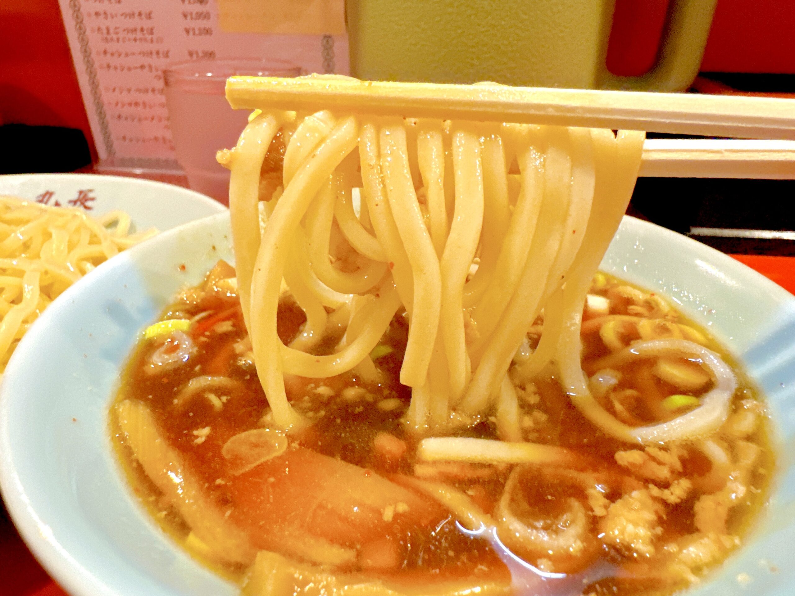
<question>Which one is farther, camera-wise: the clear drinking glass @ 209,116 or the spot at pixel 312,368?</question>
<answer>clear drinking glass @ 209,116</answer>
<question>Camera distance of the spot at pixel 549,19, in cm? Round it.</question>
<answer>31</answer>
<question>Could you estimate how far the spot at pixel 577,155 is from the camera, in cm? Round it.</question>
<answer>17</answer>
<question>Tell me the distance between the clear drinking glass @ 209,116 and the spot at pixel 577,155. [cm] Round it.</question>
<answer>23</answer>
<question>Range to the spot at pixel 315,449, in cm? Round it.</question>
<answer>19</answer>
